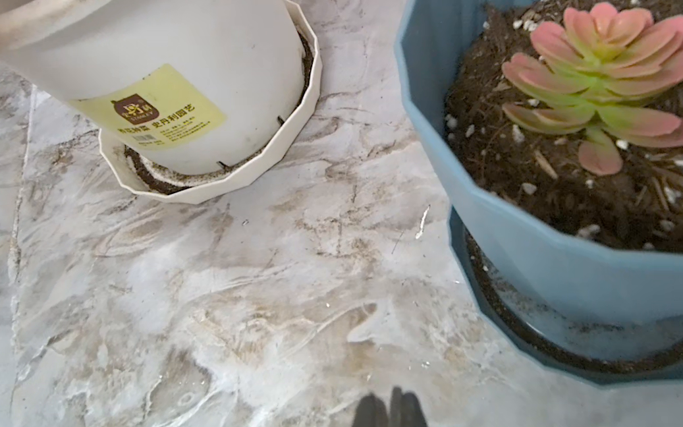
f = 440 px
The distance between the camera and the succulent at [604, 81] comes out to 13.0 cm.
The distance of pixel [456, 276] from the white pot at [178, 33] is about 16.7 cm.
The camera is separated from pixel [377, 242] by 24.4 cm.
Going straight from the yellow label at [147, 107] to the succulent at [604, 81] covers 19.6 cm.
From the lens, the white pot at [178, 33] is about 19.8 cm away.
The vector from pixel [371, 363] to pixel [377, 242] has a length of 5.8 cm.
